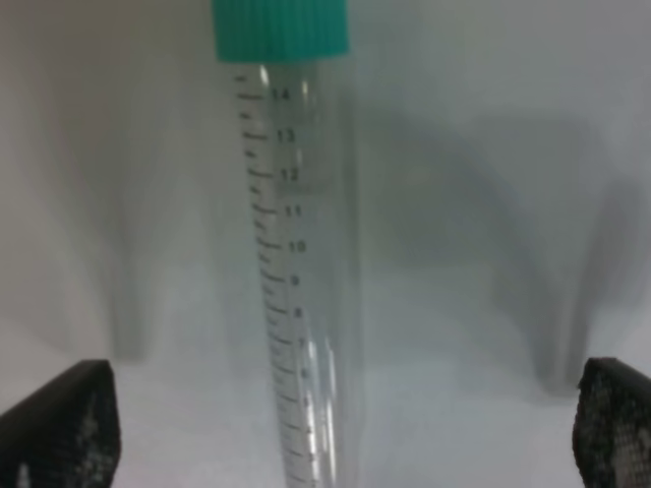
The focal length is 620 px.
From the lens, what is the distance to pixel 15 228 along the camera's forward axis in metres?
0.120

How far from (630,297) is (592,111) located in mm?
37

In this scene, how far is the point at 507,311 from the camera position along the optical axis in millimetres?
122

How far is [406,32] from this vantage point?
106mm

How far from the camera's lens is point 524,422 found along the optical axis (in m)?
0.130

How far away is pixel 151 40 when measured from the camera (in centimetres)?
10.8

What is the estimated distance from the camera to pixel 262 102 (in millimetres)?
103

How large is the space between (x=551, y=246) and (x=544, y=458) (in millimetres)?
47

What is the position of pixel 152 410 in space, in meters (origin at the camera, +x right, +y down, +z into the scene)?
(-0.037, 0.035, 0.132)

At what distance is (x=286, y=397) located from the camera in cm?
12.4

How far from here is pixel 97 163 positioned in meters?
0.115

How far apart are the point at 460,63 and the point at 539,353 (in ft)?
0.194

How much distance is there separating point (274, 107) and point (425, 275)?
44 millimetres

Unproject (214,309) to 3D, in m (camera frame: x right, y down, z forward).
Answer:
(-0.023, 0.013, 0.124)

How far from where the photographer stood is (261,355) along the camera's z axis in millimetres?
127

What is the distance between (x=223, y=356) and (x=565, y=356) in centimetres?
6.9

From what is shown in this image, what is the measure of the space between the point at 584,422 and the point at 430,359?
3.0cm

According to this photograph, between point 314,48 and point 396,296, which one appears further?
point 396,296

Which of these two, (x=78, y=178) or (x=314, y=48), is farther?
(x=78, y=178)

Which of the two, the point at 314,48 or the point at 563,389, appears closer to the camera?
the point at 314,48

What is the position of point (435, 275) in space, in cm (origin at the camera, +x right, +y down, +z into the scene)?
(2.1, 0.6, 12.0)
